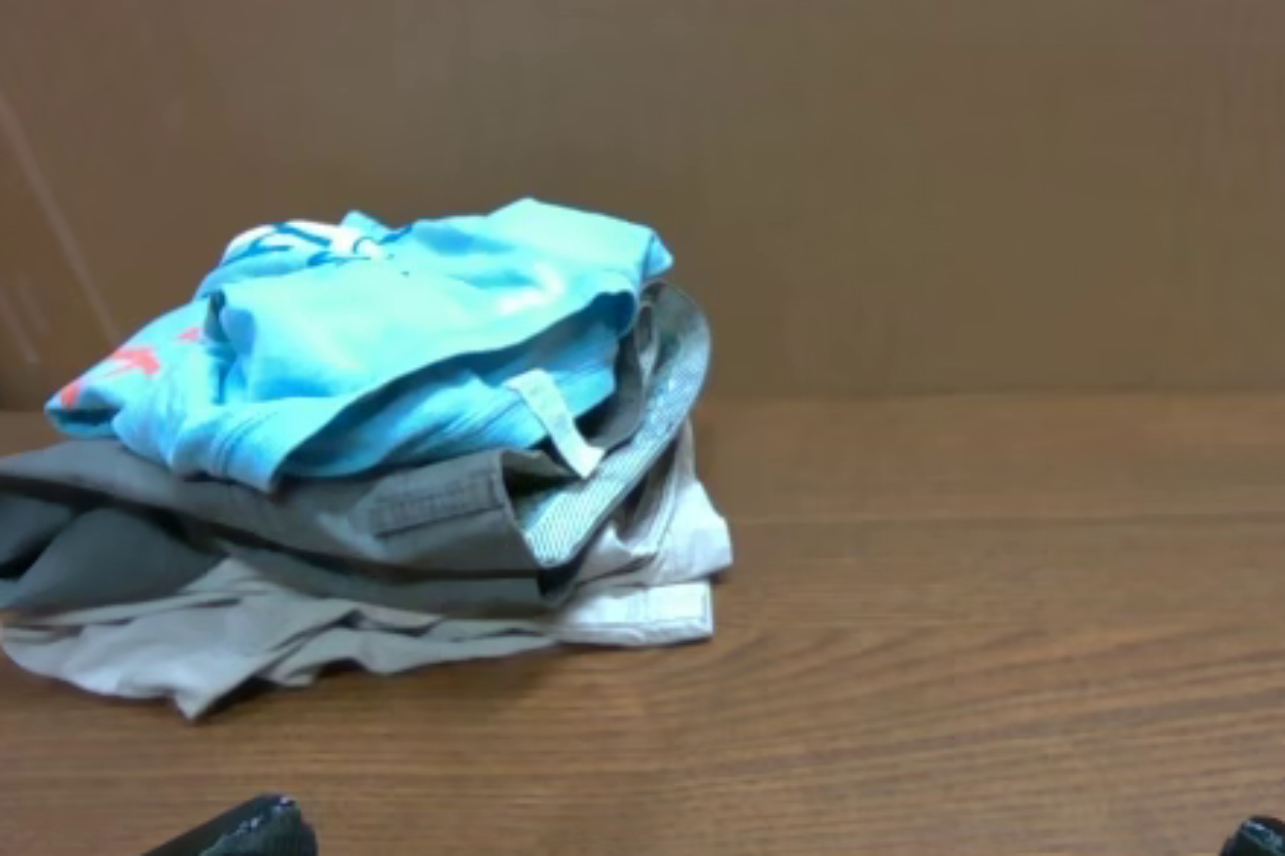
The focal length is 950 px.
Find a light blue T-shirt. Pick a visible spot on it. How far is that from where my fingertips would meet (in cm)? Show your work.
Where the fingertips would meet: pixel (761, 852), depth ≈ 9.5 cm
Light blue T-shirt: pixel (369, 349), depth ≈ 34.0 cm
Forward = object depth - fingertip depth = 34.0 - 9.5 = 24.5 cm
Right of the fingertips ≈ -14.3 cm
Down from the fingertips ≈ -9.4 cm
Straight-line distance = sqrt(forward^2 + right^2 + down^2) = sqrt(24.5^2 + (-14.3)^2 + (-9.4)^2) = 29.9 cm
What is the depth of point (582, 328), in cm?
40.5
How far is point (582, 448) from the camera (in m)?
0.39
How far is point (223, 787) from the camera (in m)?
0.33
